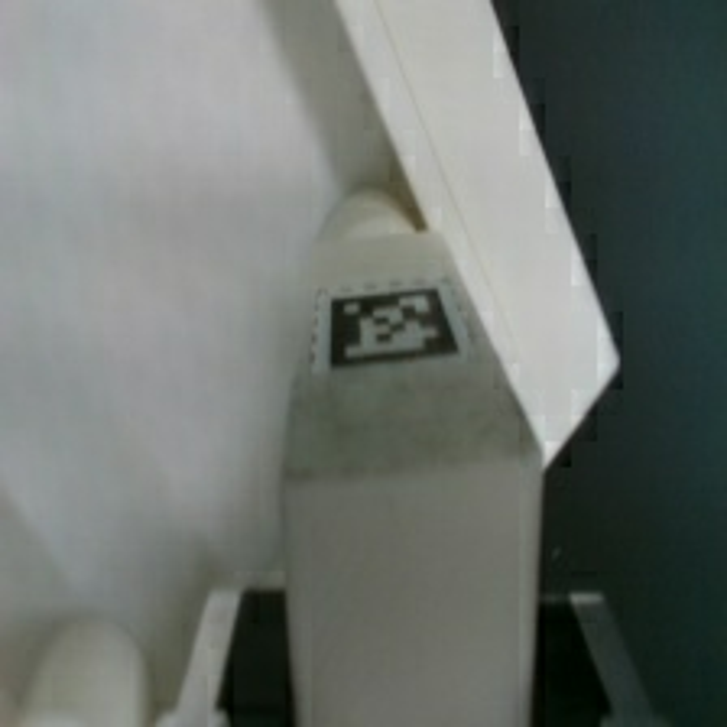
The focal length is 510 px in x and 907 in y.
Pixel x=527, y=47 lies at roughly 15 centimeters from the camera.
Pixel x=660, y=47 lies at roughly 15 centimeters from the camera.
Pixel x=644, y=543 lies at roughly 18 centimeters from the camera.
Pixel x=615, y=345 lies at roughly 17 centimeters from the camera.
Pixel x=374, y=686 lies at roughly 7 centimeters from the camera.
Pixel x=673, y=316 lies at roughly 17 centimeters from the camera.
